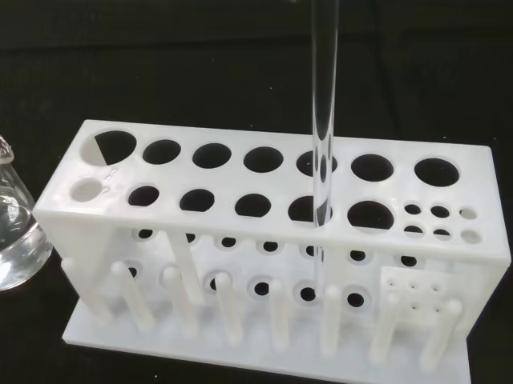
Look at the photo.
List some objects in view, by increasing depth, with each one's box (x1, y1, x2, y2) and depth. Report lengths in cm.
1. clear glass flask: [0, 136, 52, 290]; 31.8 cm
2. white test tube rack: [34, 121, 511, 384]; 33.3 cm

